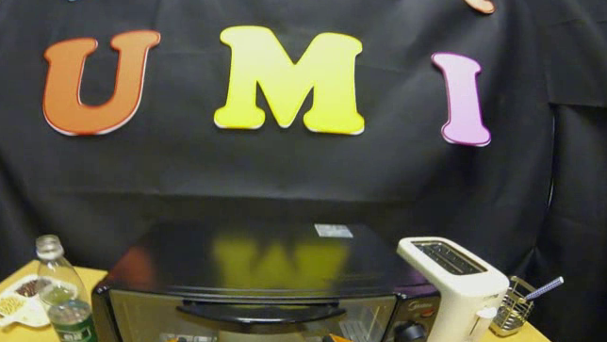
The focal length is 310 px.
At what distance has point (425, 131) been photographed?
68.7 centimetres

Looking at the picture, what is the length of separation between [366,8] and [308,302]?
2.565 feet

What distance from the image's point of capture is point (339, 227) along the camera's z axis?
40.0 cm

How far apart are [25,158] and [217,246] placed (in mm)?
622

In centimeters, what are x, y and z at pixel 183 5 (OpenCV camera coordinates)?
(-25.7, -46.1, 57.3)

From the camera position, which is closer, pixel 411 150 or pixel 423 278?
pixel 423 278

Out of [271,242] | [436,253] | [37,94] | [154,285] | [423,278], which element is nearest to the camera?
[154,285]

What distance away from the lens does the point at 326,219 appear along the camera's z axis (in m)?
0.669

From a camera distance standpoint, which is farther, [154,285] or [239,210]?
[239,210]

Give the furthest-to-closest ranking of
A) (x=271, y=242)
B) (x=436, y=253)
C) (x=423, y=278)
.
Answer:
(x=436, y=253) → (x=271, y=242) → (x=423, y=278)

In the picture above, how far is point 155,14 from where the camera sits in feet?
1.836

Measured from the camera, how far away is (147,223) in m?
0.593

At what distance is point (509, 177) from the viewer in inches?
28.26

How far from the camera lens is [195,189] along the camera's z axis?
0.613m

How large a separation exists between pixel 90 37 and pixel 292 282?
2.447ft

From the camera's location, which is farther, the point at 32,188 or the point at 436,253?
the point at 32,188

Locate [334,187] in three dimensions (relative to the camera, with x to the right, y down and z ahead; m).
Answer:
(0.069, 0.039, 0.674)

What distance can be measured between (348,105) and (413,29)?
32.7 cm

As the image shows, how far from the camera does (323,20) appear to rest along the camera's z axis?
0.662 metres

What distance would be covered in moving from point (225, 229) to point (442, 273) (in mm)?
284

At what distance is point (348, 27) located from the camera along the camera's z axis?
67.3 cm

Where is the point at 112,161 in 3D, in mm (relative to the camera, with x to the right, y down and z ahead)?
(-412, -38, 565)

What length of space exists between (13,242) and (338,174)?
2.884ft
